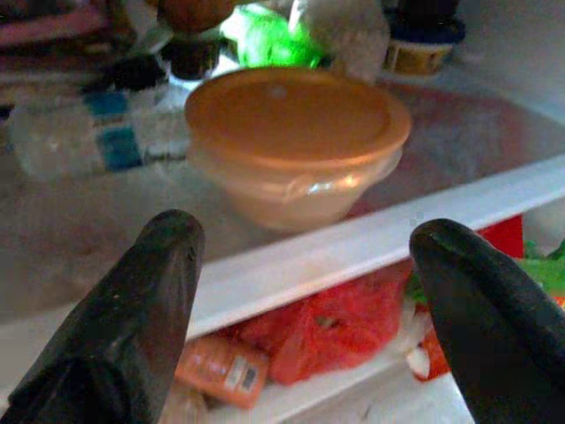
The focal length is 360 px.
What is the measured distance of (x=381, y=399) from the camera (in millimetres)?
580

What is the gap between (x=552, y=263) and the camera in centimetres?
33.1

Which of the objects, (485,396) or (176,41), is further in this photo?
(176,41)

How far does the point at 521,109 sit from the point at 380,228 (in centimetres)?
29.1

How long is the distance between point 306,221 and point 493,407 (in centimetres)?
14.1

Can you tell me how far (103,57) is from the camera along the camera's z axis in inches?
11.97

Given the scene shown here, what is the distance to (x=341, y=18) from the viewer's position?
0.35 meters

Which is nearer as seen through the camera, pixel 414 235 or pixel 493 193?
pixel 414 235

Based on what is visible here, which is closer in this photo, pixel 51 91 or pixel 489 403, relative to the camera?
pixel 489 403

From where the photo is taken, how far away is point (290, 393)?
13.61 inches

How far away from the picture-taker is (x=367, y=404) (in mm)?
570

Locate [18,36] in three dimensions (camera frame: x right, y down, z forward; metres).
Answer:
(-0.203, -0.134, 0.270)

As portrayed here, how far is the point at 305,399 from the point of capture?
0.35 metres

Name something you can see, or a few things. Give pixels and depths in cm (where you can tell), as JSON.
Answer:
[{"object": "plastic bottle", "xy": [98, 141], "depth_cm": 23.8}, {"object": "orange lidded tub", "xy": [297, 147]}]

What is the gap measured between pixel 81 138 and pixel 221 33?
200 millimetres

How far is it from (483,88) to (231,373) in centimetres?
41.1

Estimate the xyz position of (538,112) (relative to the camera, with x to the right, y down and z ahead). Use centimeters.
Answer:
(26.4, -10.4, 37.0)

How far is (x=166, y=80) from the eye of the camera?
32.6 centimetres
